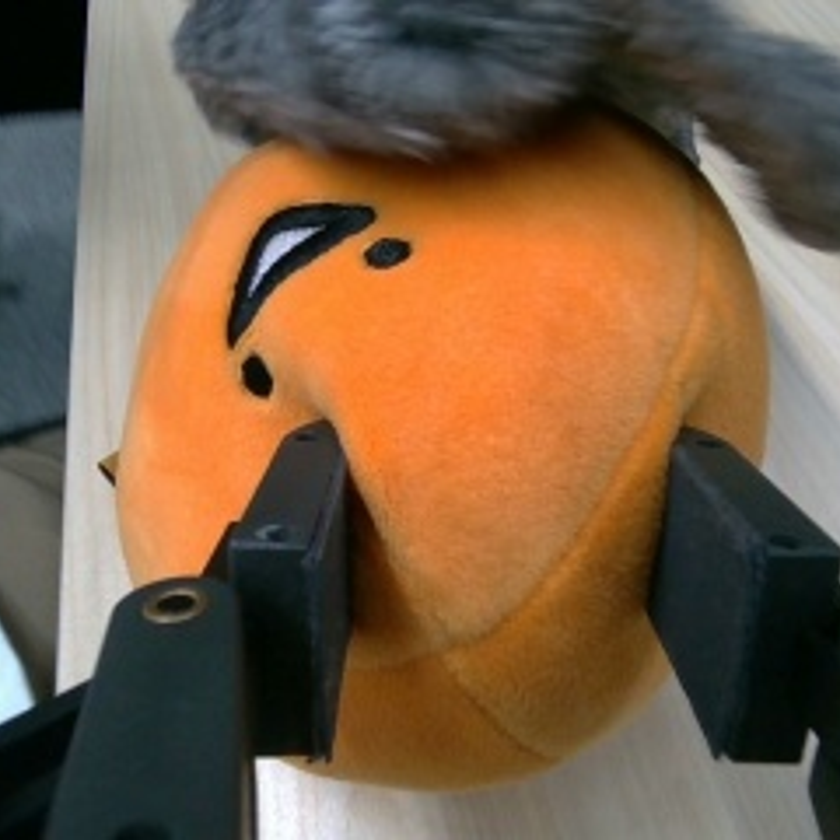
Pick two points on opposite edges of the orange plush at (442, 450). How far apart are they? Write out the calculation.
Actual span ≈ 8.2 cm
Edges: (442, 166), (442, 785)
Apparent span = 785 − 166 = 619 px
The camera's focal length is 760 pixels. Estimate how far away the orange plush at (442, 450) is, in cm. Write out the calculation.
Depth = focal length × actual span ÷ apparent span = 760 × 8.2 ÷ 619 = 10.1 cm
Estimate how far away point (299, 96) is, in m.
0.103
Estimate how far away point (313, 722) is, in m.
0.073
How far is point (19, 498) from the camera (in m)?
0.304
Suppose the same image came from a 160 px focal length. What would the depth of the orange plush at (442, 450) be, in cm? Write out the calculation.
Depth = focal length × actual span ÷ apparent span = 160 × 8.2 ÷ 619 = 2.1 cm
